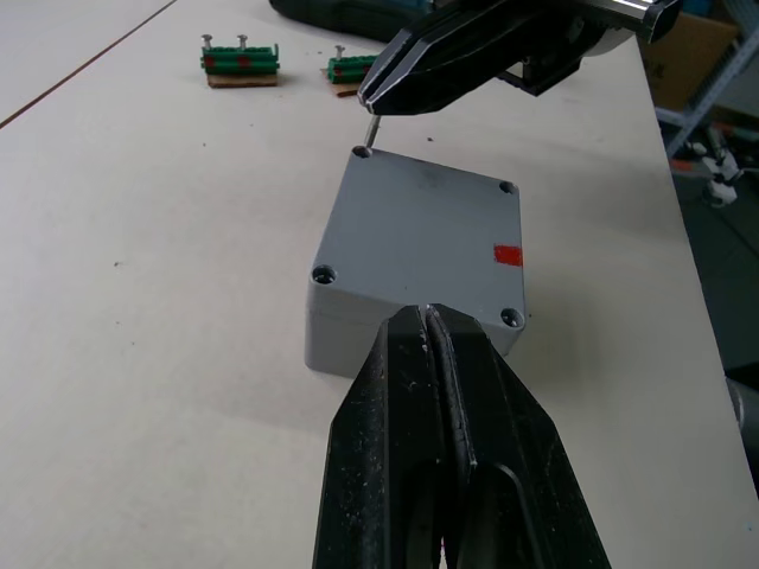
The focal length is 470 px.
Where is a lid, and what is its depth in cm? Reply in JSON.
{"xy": [422, 235], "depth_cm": 16.7}
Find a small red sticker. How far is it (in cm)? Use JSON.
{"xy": [506, 255], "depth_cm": 16.9}
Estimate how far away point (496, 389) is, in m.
0.067
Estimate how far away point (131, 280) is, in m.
0.198
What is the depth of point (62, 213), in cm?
21.3
